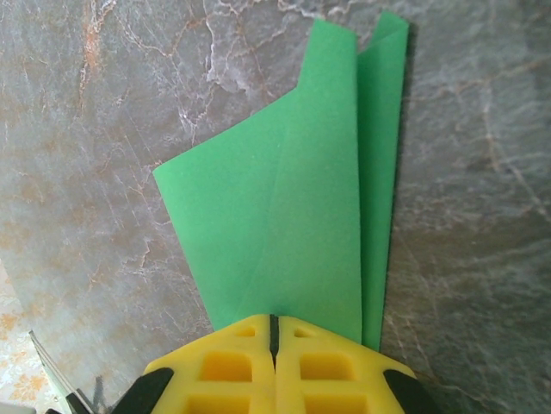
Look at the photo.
**Question:** Give me the range from the camera to the spot at (345, 355). Roughly is fine. Answer in a sentence.
**Answer:** In this image, the depth of the spot at (345, 355) is roughly 69 millimetres.

**Question:** distance from the folded paper at pixel (293, 216) to the spot at (345, 355)? Roughly is fine. Answer in a sentence.
**Answer:** A straight line from the folded paper at pixel (293, 216) to the spot at (345, 355) would be 31 millimetres long.

**Question:** What depth does the camera see the folded paper at pixel (293, 216) at? Roughly is fine. Answer in a sentence.
**Answer:** The range from the camera to the folded paper at pixel (293, 216) is 74 millimetres.

**Question:** Compute the depth of the spot at (260, 194) in camera coordinates. Roughly is fine. Answer in a sentence.
**Answer:** The camera's distance to the spot at (260, 194) comes out to 79 millimetres.

